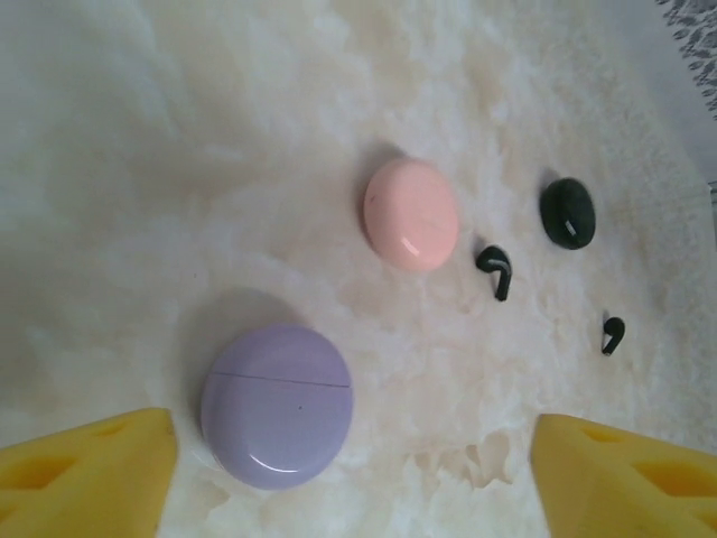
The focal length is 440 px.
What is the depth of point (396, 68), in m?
0.215
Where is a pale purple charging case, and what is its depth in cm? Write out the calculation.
Location: (277, 398)
Edges: (276, 325), (276, 489)
Size in pixels = 489 − 325 = 164 px
Actual size ≈ 4.7 cm
Distance = focal length × actual size / size in pixels = 440 × 4.7 / 164 = 12.6 cm
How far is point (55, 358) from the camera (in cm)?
11.0
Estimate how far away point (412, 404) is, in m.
0.191
